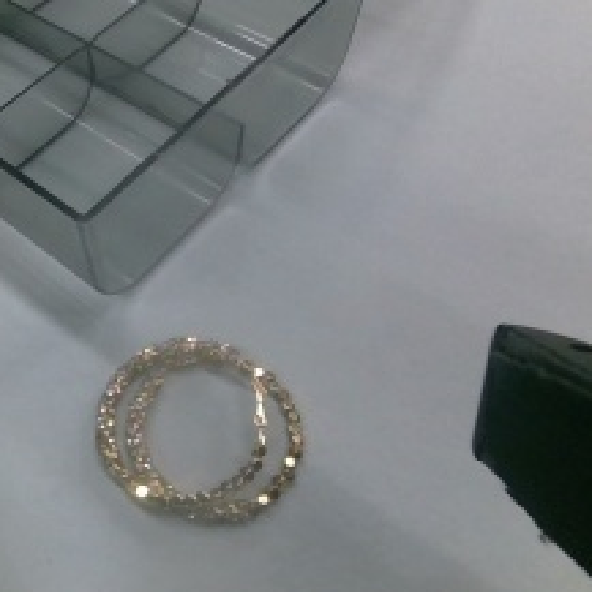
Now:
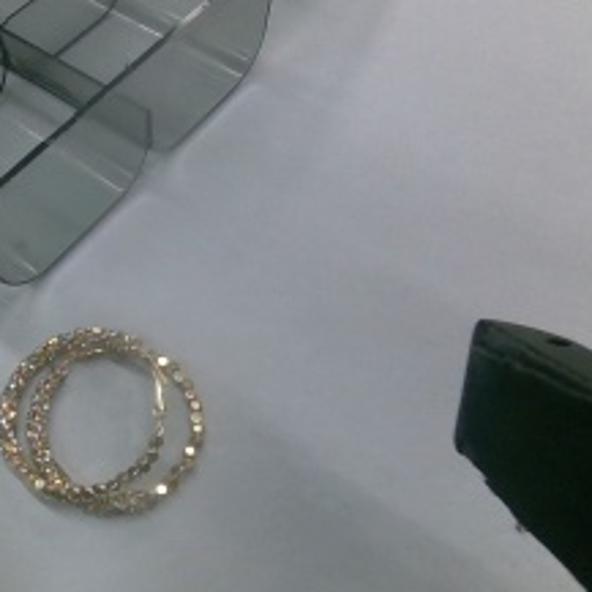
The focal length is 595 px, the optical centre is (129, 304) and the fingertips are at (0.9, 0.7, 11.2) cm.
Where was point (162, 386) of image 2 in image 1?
[261, 396]
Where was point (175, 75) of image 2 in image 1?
[266, 93]
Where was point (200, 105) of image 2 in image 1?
[285, 120]
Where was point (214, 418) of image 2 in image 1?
[312, 429]
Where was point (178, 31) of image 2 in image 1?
[274, 54]
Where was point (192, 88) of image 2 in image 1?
[279, 105]
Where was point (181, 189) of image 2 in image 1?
[266, 202]
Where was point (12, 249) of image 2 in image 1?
[109, 259]
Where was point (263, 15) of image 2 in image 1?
[347, 34]
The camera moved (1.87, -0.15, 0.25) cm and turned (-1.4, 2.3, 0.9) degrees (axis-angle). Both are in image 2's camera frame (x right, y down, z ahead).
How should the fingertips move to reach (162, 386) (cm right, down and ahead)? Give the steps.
In image 1: (261, 396)
Lens distortion: small
Without the rotation = (261, 396) rotated by (1.4, -2.3, -0.9) degrees = (237, 379)
Shift in x = 237 - 162 = 75 px
Pixels from centre = 237 - 129 = 108 px
Depth = (focal length * move right - pixels from centre * move ahead) / shift = (595 * 1.87 - 108 * 0.25) / 75 = (1112.65 - 27) / 75 = 1085.65 / 75 = 14.5 cm
Right of the camera = (x - centre x) * depth / focal length = (162 - 129) * 14.5 / 595 = 0.8 cm
Down from the camera = (y - centre y) * depth / focal length = (386 - 304) * 14.5 / 595 = 2.0 cm
Offset = (right, down, depth) - fingertips = (0.8, 2.0, 14.5) - (0.9, 0.7, 11.2) = (-0.1, 1.3, 3.3) cm
If I closed now, would that point be between the fingertips? no
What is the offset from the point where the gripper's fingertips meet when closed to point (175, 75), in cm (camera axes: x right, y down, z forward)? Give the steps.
In image 1: (266, 93)
Lens distortion: small
Without the rotation = (266, 93) rotated by (1.4, -2.3, -0.9) degrees = (239, 76)
Shift in x = 239 - 175 = 64 px
Pixels from centre = 239 - 129 = 110 px
Depth = (focal length * move right - pixels from centre * move ahead) / shift = (595 * 1.87 - 110 * 0.25) / 64 = (1112.65 - 27.5) / 64 = 1085.15 / 64 = 17.0 cm
Right of the camera = (x - centre x) * depth / focal length = (175 - 129) * 17.0 / 595 = 1.3 cm
Down from the camera = (y - centre y) * depth / focal length = (75 - 304) * 17.0 / 595 = -6.5 cm
Offset = (right, down, depth) - fingertips = (1.3, -6.5, 17.0) - (0.9, 0.7, 11.2) = (0.4, -7.2, 5.8) cm
If I closed now, would that point be between the fingertips? no
